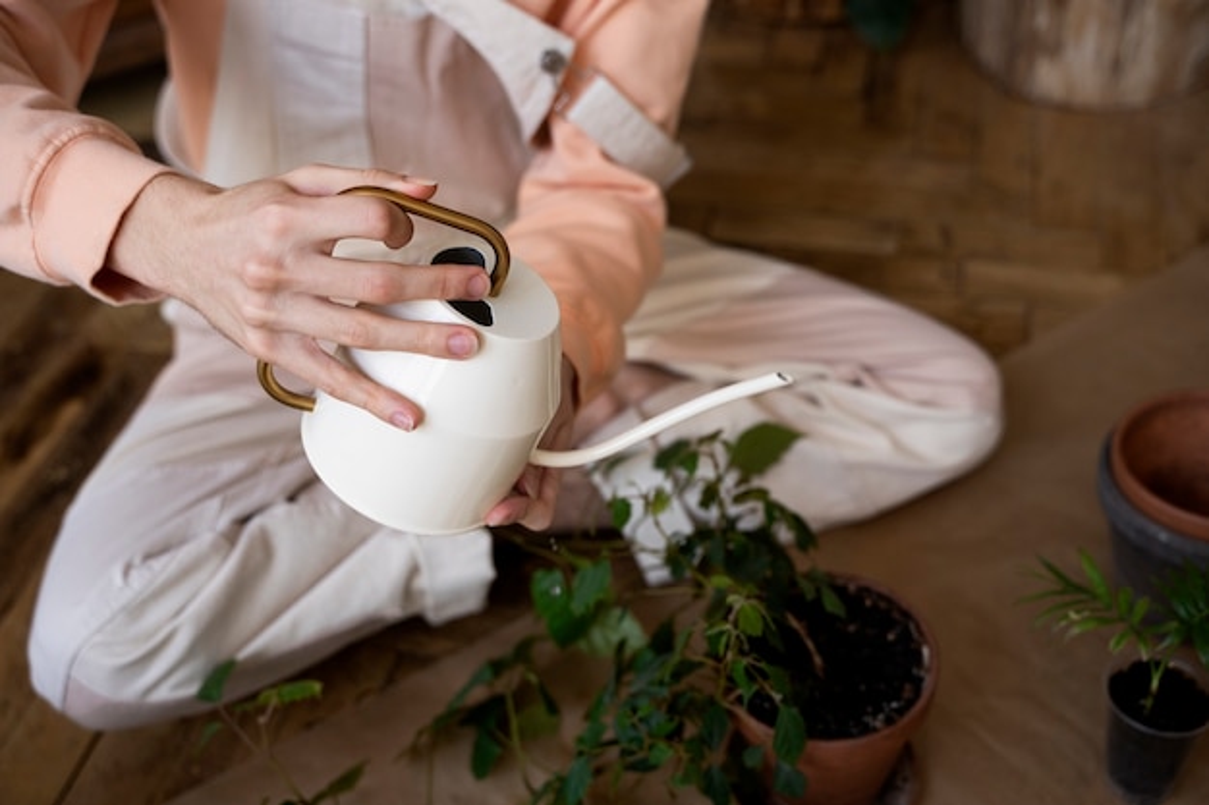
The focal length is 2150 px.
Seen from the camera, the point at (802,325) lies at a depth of 159.0cm.
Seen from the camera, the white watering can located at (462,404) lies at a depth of 101.1cm.
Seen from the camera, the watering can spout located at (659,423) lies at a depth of 104.7cm.
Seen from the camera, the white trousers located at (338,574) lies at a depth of 140.6cm.
